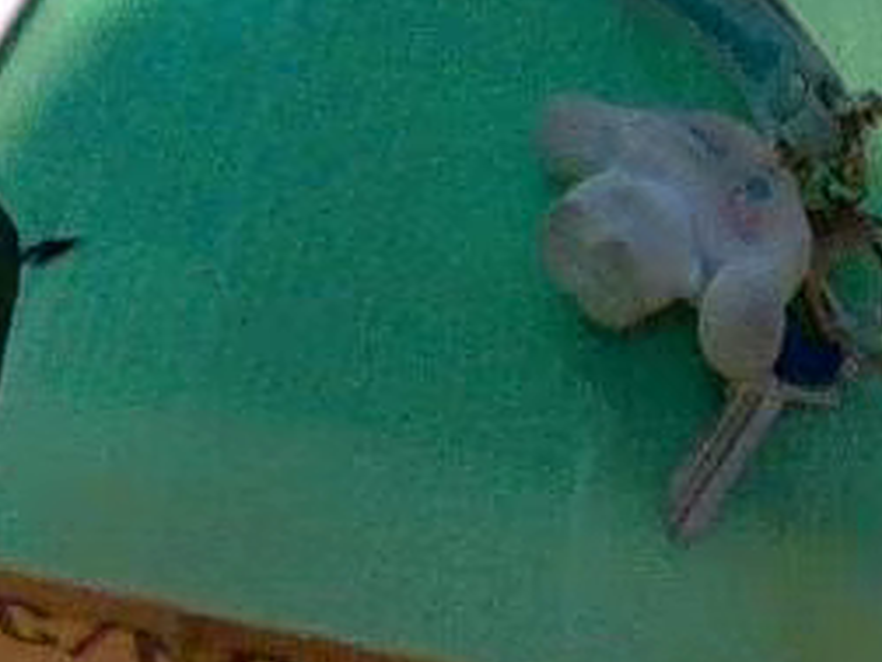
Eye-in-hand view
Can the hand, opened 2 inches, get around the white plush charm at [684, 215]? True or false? true
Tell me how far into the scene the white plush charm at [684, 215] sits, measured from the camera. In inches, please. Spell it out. nine inches
